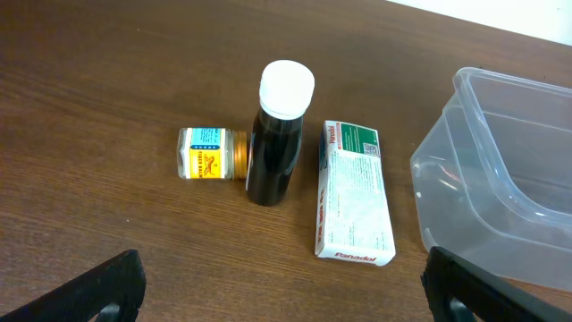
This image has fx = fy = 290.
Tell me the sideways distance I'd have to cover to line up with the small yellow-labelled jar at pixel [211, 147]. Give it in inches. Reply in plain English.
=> The TCP must translate sideways to align with the small yellow-labelled jar at pixel [211, 147], by 2.1 in to the left.
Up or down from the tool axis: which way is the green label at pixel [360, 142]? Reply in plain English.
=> To aim directly at the green label at pixel [360, 142], the end effector must shift, in its own frame, down.
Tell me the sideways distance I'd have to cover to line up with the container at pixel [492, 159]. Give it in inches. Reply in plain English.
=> The TCP must translate sideways to align with the container at pixel [492, 159], by 4.9 in to the right.
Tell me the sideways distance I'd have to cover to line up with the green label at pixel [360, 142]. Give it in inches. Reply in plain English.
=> The TCP must translate sideways to align with the green label at pixel [360, 142], by 2.6 in to the right.
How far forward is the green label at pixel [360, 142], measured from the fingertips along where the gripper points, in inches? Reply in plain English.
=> In the pointing direction, the distance still to close between the jaws and the green label at pixel [360, 142] is 6.6 in.
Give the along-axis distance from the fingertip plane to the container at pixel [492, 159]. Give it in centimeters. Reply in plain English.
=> The remaining forward travel before the fingers are even with the container at pixel [492, 159] is 8.6 cm.
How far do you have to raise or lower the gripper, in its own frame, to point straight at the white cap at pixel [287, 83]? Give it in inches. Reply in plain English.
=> In the tool frame, the vertical correction needed to align with the white cap at pixel [287, 83] is 1.6 in up.
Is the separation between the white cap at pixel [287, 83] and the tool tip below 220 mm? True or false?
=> True.
